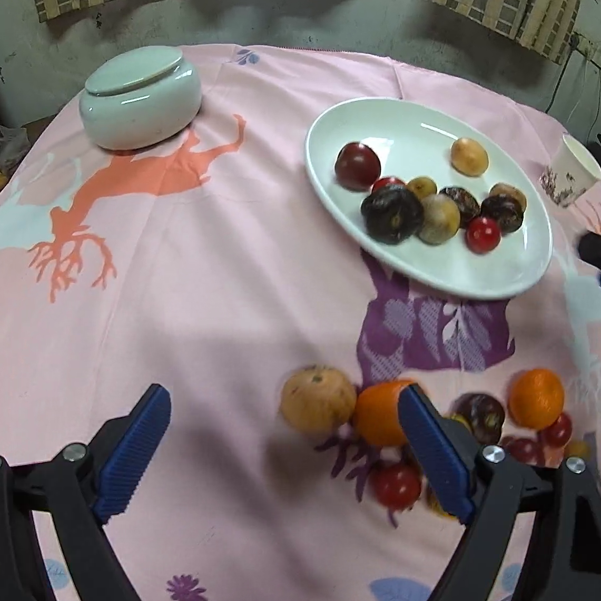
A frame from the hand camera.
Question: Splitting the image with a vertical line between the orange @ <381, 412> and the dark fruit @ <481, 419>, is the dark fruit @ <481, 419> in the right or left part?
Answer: right

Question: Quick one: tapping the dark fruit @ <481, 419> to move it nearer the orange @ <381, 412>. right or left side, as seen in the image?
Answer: right

